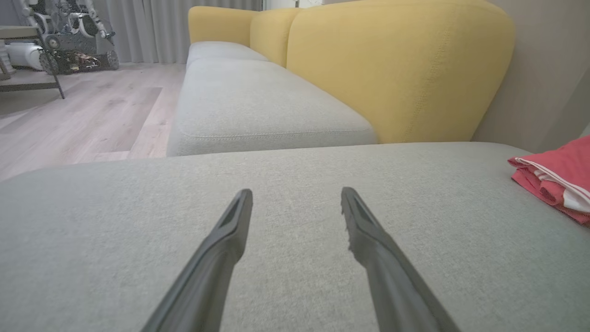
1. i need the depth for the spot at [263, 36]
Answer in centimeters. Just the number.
188.3
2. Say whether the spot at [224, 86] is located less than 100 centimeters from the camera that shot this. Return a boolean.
true
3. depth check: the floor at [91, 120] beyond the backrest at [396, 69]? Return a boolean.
true
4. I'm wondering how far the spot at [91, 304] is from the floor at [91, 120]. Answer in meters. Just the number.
1.607
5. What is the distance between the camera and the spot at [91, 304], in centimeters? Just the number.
15.2
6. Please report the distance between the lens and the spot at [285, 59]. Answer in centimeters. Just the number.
148.0
